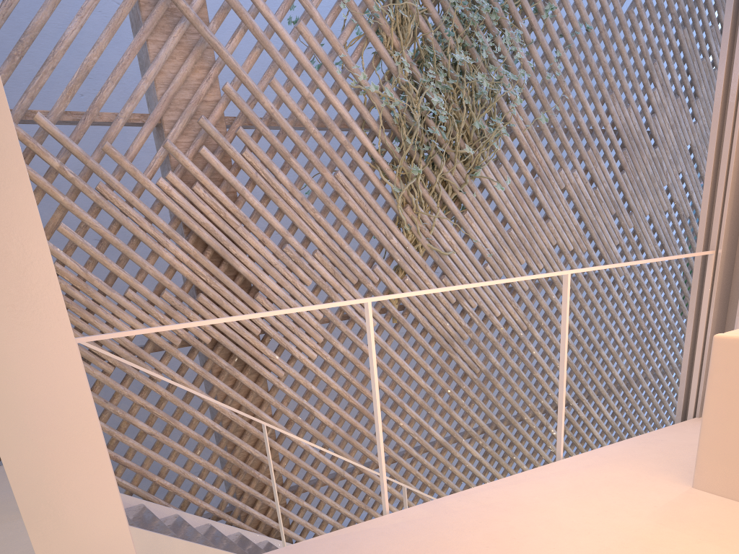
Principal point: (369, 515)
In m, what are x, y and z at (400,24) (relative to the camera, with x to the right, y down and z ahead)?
(0.13, -2.08, 2.51)

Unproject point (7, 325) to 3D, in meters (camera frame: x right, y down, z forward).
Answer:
(-0.53, -0.28, 0.86)

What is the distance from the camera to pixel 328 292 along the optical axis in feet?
8.68

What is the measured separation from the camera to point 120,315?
2186mm

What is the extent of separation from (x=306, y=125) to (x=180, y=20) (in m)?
0.54

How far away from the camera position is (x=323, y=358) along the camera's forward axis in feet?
8.96

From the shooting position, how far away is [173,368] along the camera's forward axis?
3.83 meters

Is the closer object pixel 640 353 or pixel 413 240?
pixel 413 240

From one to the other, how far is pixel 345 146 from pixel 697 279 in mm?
1562

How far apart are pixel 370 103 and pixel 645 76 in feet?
6.33

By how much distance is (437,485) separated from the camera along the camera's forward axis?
346 centimetres

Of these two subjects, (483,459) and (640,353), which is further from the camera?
(640,353)

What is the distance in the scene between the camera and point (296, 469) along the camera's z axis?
288 cm

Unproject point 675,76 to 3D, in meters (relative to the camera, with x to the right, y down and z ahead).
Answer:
(1.83, -2.63, 3.55)

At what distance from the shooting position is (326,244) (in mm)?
2591

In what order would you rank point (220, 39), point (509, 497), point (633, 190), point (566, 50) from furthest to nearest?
point (633, 190) → point (220, 39) → point (566, 50) → point (509, 497)

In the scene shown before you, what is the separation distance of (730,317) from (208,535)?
2.00 meters

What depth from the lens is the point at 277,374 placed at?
103 inches

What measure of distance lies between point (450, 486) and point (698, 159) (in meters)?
2.80

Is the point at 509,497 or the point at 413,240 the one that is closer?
the point at 509,497

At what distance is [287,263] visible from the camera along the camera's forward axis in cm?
250

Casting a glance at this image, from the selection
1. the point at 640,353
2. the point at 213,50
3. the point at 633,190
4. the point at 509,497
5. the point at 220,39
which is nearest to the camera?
the point at 509,497

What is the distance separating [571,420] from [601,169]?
57.4 inches
